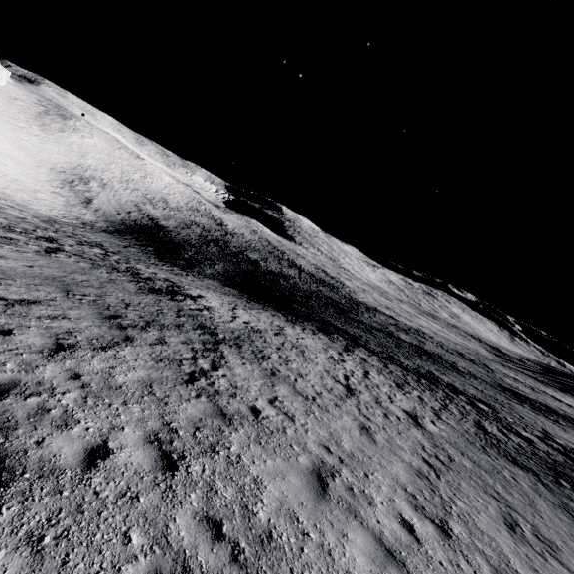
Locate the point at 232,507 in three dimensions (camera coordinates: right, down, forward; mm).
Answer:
(-806, 3330, 4704)

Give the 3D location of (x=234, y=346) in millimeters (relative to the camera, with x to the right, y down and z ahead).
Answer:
(-2190, 2546, 13473)

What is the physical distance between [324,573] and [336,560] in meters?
0.38

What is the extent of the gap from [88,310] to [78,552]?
28.0ft

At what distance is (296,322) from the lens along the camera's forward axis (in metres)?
31.3

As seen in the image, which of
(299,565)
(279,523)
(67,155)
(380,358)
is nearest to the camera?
(299,565)

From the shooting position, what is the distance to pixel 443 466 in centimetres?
991

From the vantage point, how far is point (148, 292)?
1741 centimetres

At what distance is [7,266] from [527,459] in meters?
23.0

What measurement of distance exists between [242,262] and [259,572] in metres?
69.9

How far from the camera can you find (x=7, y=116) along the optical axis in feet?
233

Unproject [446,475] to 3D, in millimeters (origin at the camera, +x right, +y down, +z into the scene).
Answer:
(4833, 5720, 9322)

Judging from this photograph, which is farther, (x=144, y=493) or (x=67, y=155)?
(x=67, y=155)

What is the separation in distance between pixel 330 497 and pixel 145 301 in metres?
12.1

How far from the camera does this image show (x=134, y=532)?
3726mm

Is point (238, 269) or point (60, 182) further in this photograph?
point (60, 182)

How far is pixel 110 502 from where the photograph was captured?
3982 mm

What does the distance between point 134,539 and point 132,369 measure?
14.8 feet

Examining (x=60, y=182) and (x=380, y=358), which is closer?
(x=380, y=358)

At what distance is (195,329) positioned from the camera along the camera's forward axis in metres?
13.6

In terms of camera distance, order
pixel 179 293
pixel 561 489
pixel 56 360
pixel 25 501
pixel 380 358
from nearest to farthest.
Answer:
pixel 25 501
pixel 56 360
pixel 561 489
pixel 179 293
pixel 380 358

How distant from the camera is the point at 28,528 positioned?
10.9 feet

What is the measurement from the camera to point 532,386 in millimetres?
48662
